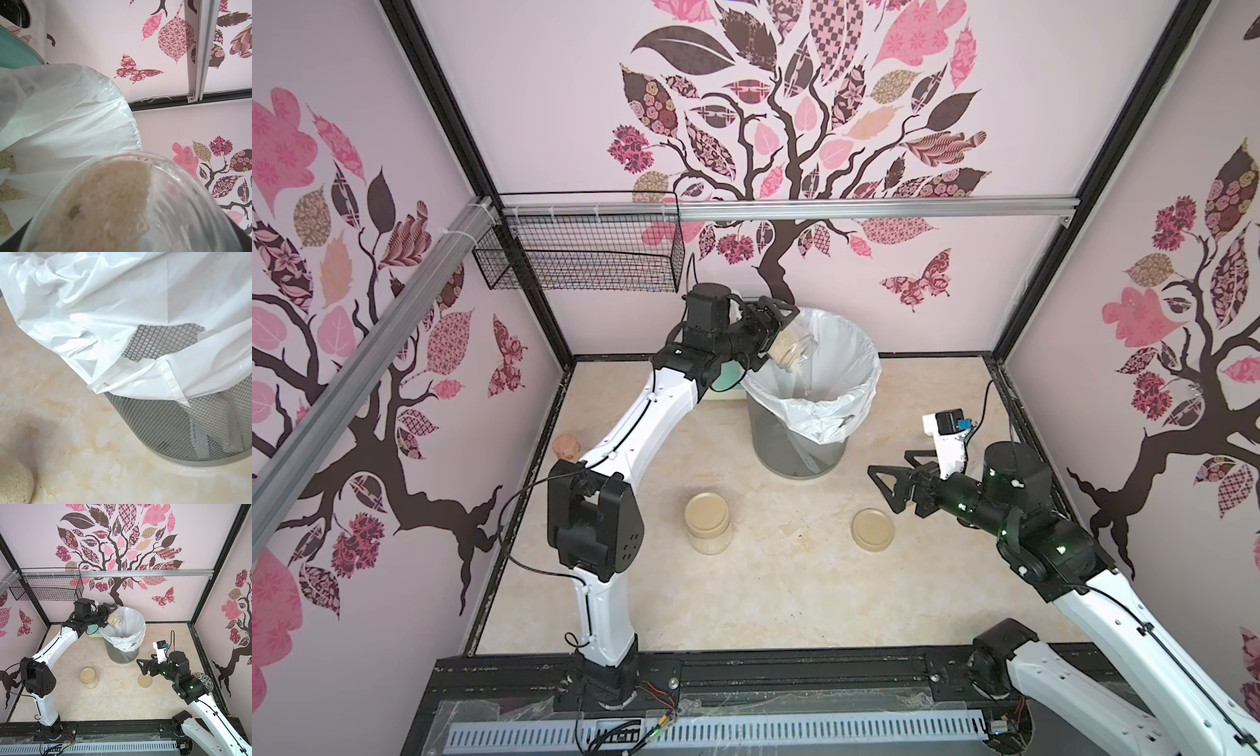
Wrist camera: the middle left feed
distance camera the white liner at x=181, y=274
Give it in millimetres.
The depth is 176 mm.
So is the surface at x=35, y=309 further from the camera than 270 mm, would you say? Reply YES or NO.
NO
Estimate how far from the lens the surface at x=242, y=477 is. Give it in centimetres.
I'd estimate 36.7 cm.
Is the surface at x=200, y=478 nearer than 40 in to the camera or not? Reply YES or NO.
YES
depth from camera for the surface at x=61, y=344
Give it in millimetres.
225 mm, roughly.
